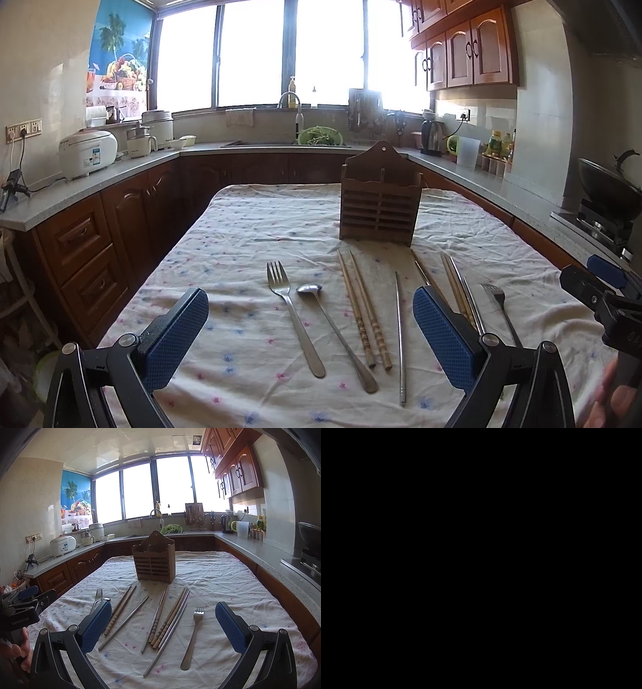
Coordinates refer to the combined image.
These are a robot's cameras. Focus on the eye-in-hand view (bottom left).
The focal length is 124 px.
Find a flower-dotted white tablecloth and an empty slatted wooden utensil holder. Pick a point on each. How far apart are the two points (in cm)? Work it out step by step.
Flower-dotted white tablecloth: pixel (231, 589), depth: about 34.8 cm
Empty slatted wooden utensil holder: pixel (154, 562), depth: about 43.3 cm
Gap in the image plane: about 26.2 cm
Depth gap = 43.3 - 34.8 = 8.5 cm
Total distance = sqrt(gap in the image plane^2 + depth gap^2) = sqrt(26.2^2 + 8.5^2) = 27.5 cm
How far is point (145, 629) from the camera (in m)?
0.245
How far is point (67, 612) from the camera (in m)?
0.285
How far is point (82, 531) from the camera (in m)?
1.648
